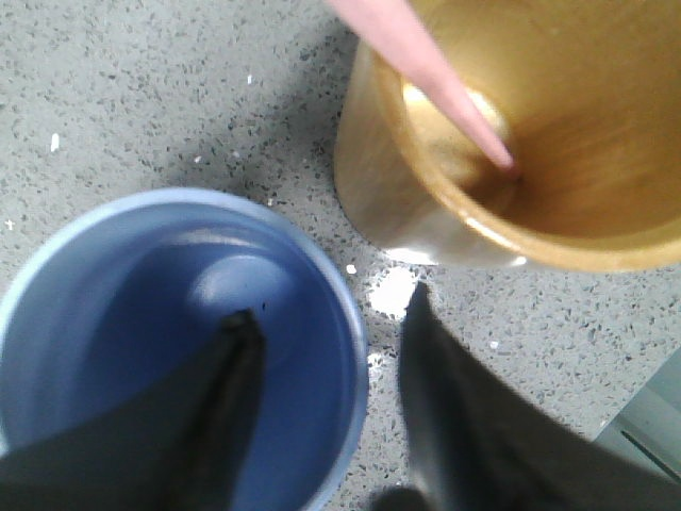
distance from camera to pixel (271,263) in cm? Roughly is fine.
21
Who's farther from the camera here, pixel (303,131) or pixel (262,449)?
pixel (303,131)
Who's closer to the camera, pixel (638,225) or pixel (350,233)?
pixel (638,225)
